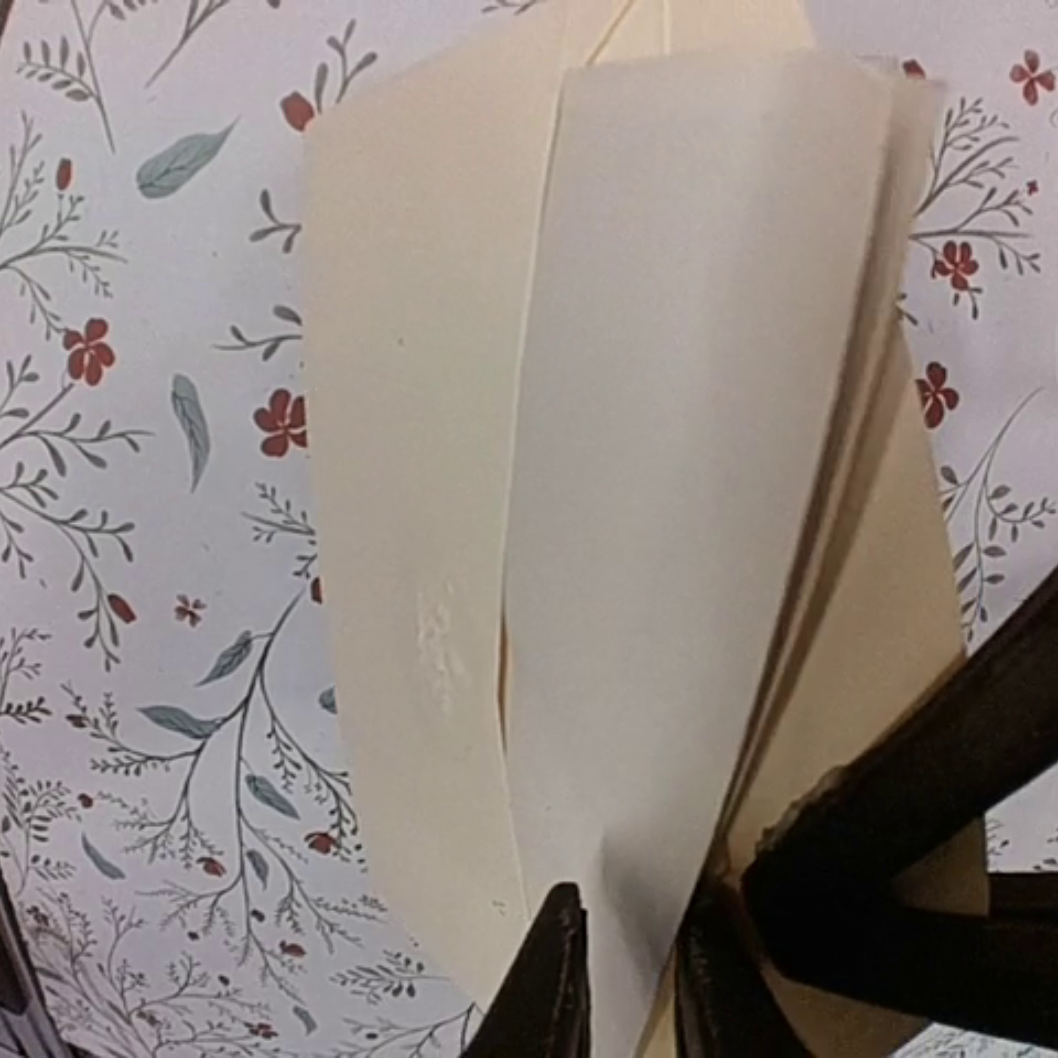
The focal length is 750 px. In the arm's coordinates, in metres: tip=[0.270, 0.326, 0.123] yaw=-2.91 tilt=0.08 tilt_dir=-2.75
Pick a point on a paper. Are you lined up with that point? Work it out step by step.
Paper: at (673, 594)
Going straight down, the gripper lands at: (623, 853)
Gap right in the image ≈ 0.007 m
Gap up in the image ≈ 0.042 m
Image right, in the arm's axes = (cos(yaw), sin(yaw)) = (cos(-2.91), sin(-2.91)) = (-0.973, -0.230)
Image up, in the arm's axes = (-sin(yaw), cos(yaw)) = (0.230, -0.973)
Move = gap right * image right + gap up * image up = 0.007 * (-0.973, -0.230) + 0.042 * (0.230, -0.973) = (0.003, -0.042) m
New position = tip + move = (0.270, 0.326) + (0.003, -0.042) = (0.273, 0.284) m
Length of the move = sqrt(0.003^2 + (-0.042)^2) = 0.042 m
Lined up (within 0.02 m)? 0.042 >= 0.02, so no
